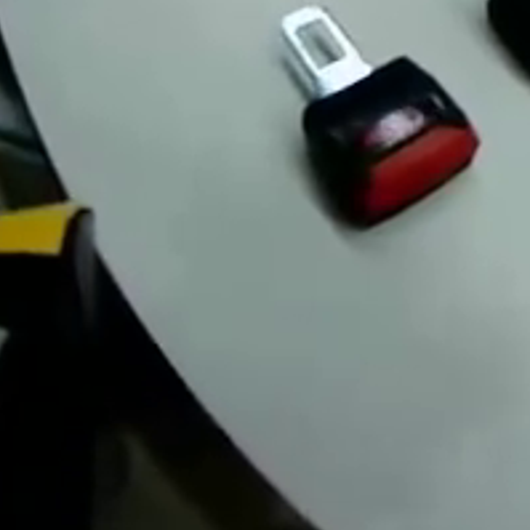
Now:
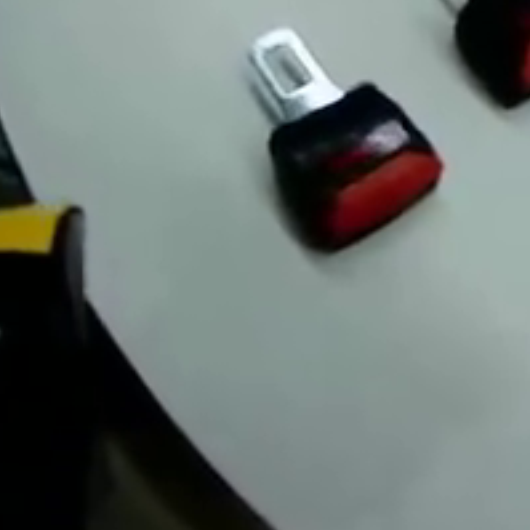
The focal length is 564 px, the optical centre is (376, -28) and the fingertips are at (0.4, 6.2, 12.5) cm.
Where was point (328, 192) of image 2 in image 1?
[362, 167]
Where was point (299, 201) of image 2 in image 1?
[332, 177]
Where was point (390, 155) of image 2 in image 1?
[425, 130]
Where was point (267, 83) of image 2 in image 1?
[300, 59]
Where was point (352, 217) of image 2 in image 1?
[386, 193]
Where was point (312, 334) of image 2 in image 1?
[343, 312]
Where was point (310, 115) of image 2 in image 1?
[343, 91]
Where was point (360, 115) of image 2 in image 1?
[396, 89]
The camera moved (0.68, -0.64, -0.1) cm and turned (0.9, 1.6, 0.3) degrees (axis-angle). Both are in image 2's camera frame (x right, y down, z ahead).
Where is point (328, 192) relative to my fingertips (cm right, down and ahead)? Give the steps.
Match in image 1: (362, 167)
Lens distortion: too large to triangulate
Depth ≈ 17.5 cm
Right of the camera ≈ -1.6 cm
Down from the camera ≈ 7.2 cm
Offset = (right, down, depth) - fingertips = (-1.6, 7.2, 17.5) - (0.4, 6.2, 12.5) = (-2.0, 1.0, 5.0) cm
Would closing now pinch that exact spot? no
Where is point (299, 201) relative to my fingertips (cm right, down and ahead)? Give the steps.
Match in image 1: (332, 177)
Lens distortion: too large to triangulate
Depth ≈ 18.4 cm
Right of the camera ≈ -2.7 cm
Down from the camera ≈ 8.0 cm
Offset = (right, down, depth) - fingertips = (-2.7, 8.0, 18.4) - (0.4, 6.2, 12.5) = (-3.1, 1.8, 5.9) cm
Would closing now pinch that exact spot? no
